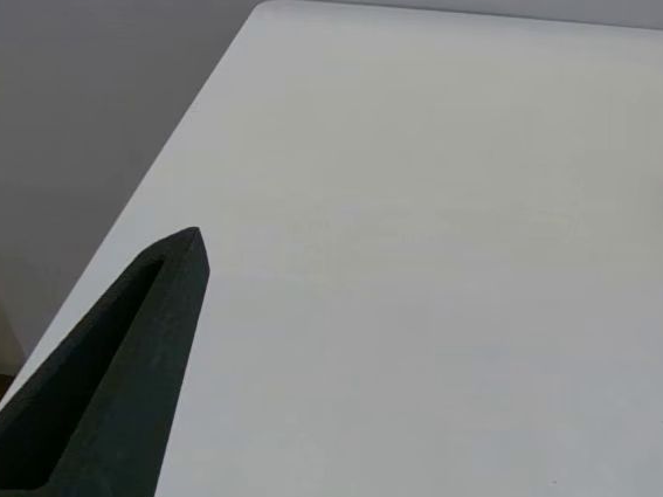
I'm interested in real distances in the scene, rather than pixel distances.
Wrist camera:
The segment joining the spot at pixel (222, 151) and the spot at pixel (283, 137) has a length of 1.7 inches.
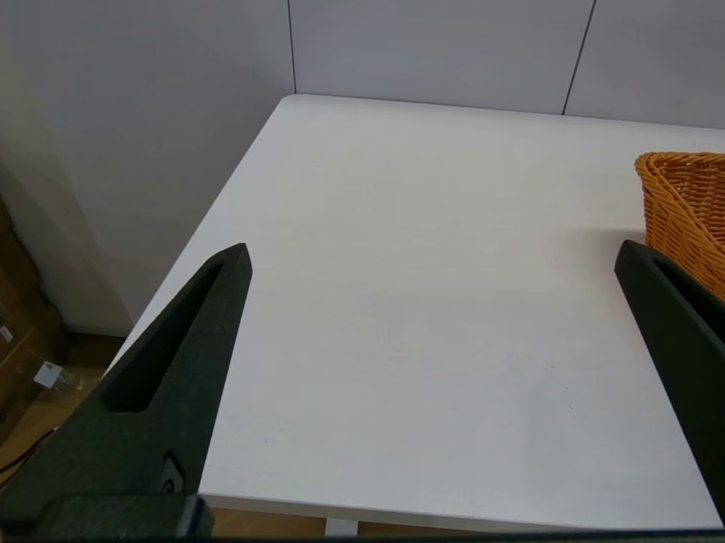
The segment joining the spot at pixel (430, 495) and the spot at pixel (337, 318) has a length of 6.1 inches.
